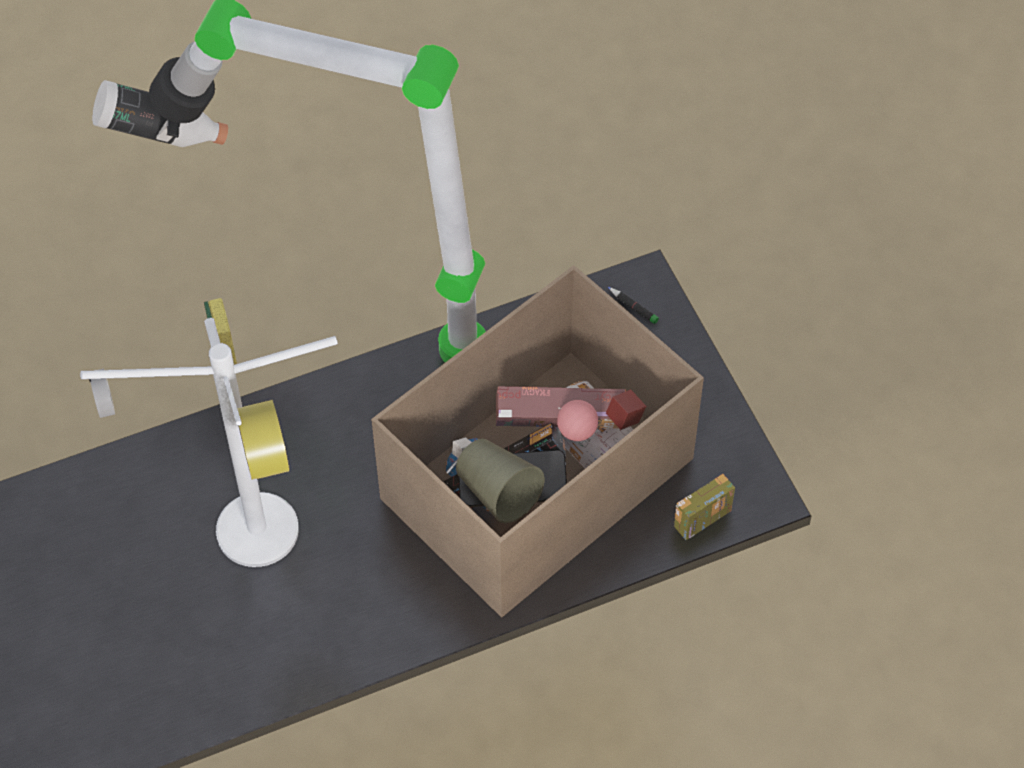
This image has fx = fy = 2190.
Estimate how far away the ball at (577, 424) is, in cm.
301.1
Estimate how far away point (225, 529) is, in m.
3.124
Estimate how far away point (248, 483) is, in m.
2.994
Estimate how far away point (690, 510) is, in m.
3.075
